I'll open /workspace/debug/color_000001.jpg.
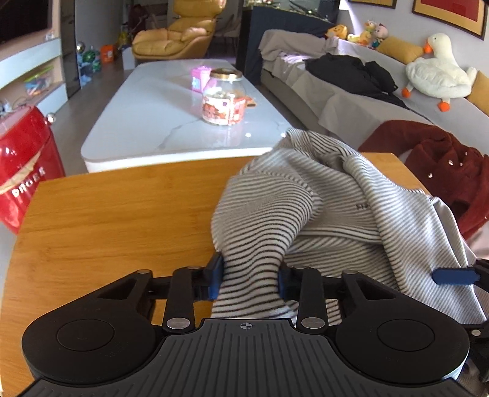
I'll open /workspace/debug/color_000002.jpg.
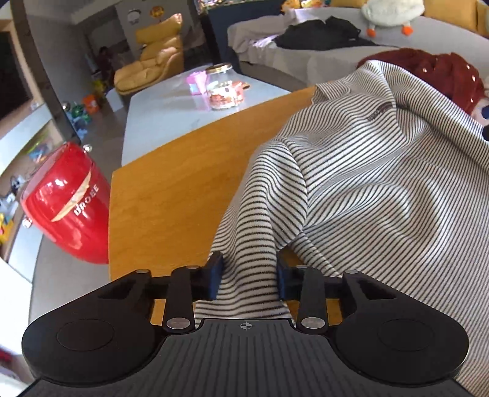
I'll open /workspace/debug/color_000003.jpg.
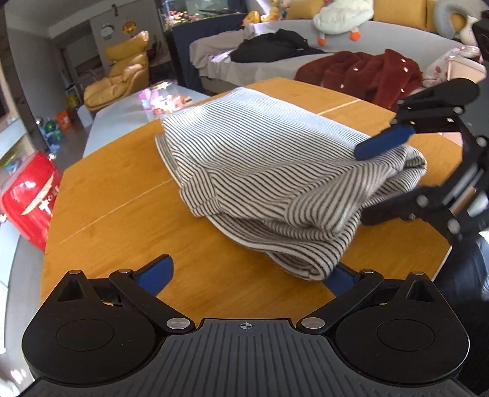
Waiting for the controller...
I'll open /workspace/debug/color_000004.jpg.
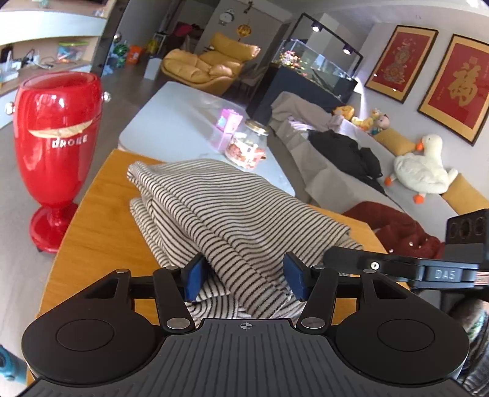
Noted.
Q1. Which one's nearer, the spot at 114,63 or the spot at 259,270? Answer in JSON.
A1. {"estimate": "spot at 259,270"}

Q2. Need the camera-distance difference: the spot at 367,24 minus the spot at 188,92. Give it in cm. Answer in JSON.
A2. {"estimate_cm": 94.1}

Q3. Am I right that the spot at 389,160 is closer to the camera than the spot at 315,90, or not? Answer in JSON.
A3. {"estimate": true}

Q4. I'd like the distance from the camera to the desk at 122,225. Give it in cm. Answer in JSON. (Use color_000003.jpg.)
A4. {"estimate_cm": 23.0}

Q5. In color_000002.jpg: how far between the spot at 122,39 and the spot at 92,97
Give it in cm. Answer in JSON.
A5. {"estimate_cm": 219.2}

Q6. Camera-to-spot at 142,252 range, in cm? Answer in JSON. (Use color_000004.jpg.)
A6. {"estimate_cm": 20.3}

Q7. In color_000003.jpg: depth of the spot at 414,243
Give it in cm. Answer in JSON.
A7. {"estimate_cm": 15.5}

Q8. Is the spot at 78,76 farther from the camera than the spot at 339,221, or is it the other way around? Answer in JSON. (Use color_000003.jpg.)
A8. {"estimate": "spot at 78,76"}

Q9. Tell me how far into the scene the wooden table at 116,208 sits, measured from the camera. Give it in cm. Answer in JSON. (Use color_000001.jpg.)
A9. {"estimate_cm": 20.9}

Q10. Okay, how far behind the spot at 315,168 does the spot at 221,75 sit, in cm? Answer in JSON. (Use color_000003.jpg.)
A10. {"estimate_cm": 151.7}

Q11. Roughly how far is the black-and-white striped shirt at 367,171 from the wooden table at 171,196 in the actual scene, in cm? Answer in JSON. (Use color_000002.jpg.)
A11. {"estimate_cm": 21.4}

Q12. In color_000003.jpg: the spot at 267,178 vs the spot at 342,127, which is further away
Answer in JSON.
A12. {"estimate": "spot at 342,127"}

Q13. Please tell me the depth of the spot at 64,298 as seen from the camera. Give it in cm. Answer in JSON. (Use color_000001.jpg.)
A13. {"estimate_cm": 13.3}

